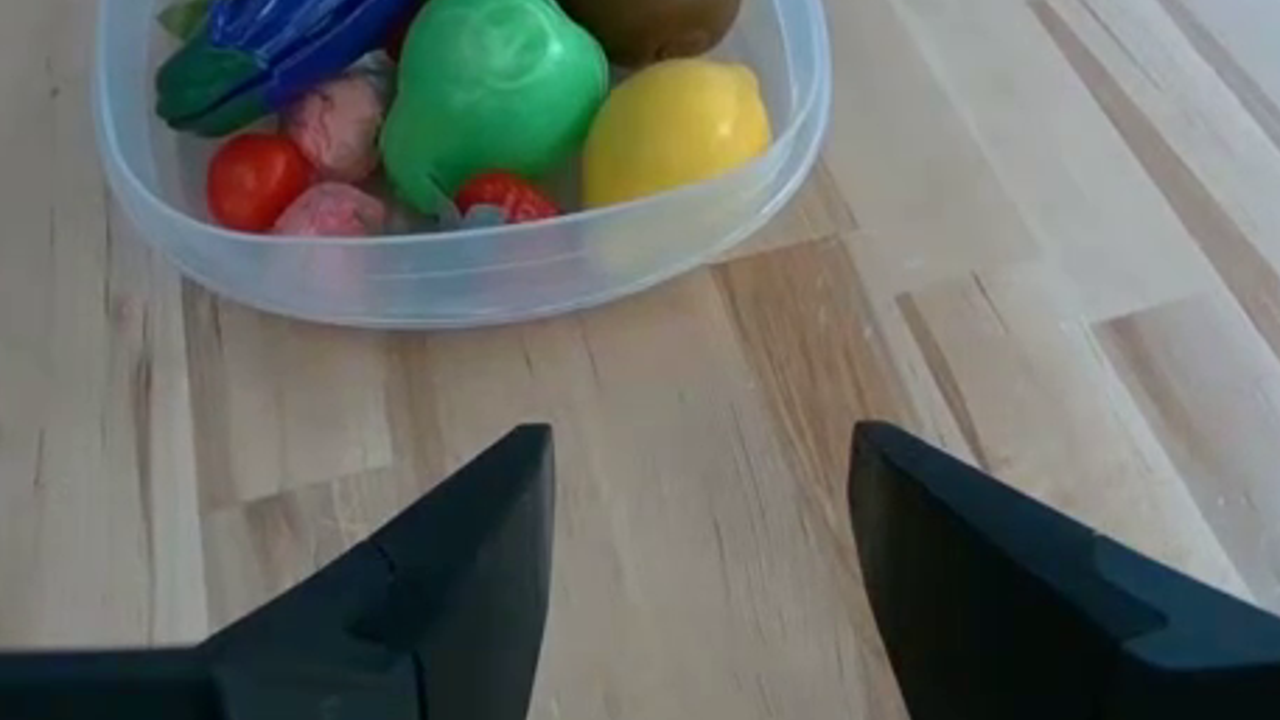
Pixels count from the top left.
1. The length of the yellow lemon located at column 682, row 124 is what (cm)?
4 cm
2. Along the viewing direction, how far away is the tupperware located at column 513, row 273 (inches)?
8 in
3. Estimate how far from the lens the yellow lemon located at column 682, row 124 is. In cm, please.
21 cm
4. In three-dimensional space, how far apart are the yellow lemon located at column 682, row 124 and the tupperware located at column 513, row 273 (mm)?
51 mm
